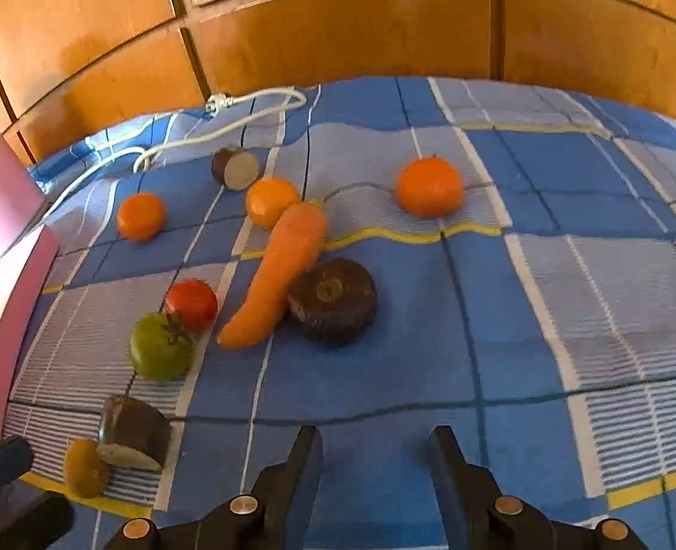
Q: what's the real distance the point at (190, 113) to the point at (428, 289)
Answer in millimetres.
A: Somewhere around 437 mm.
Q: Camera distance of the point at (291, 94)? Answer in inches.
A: Close to 15.2 in.
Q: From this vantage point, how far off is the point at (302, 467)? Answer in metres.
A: Its depth is about 0.090 m.
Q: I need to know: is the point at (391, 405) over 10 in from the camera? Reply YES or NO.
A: NO.
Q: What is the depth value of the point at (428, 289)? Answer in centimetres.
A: I'd say 17.7 cm.
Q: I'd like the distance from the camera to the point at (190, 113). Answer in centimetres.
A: About 44.6 cm.
